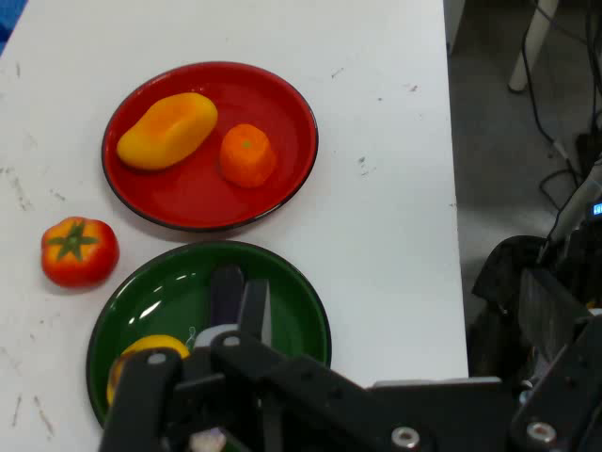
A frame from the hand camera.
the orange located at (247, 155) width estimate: 61 millimetres
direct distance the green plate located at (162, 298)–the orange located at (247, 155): 171 millimetres
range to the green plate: 555 millimetres
